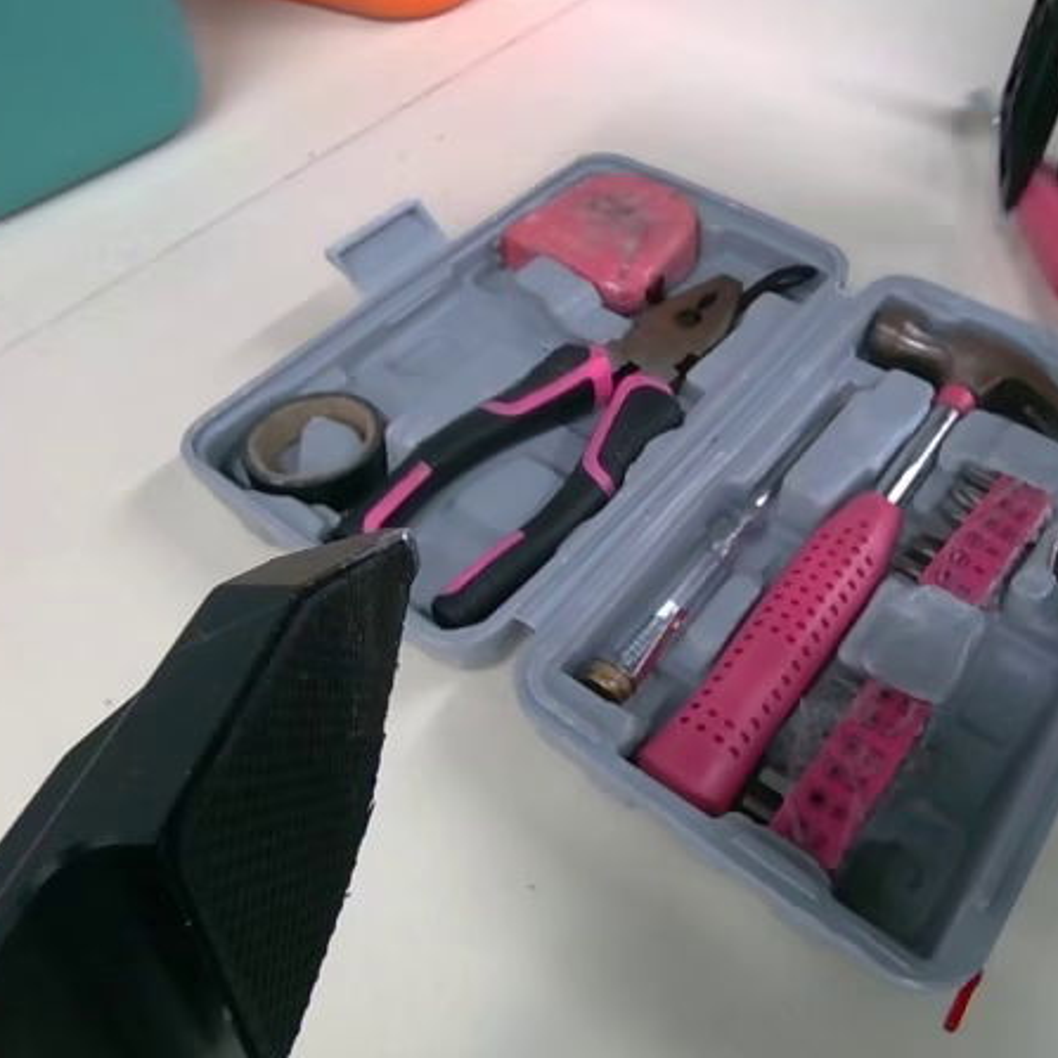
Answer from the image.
- how far the pliers near x=630, y=377 from the tool case near x=446, y=325
- 7.6 centimeters
- Could a parallel gripper set to 9 centimeters close around the tape roll near x=334, y=488?
- yes
- In terms of distance to the camera, which is greater: the tape roll near x=334, y=488 or the tool case near x=446, y=325?
- the tool case
- Of the pink dotted-grip hammer near x=704, y=751 and the pliers near x=630, y=377, which has the smaller depth?
- the pink dotted-grip hammer
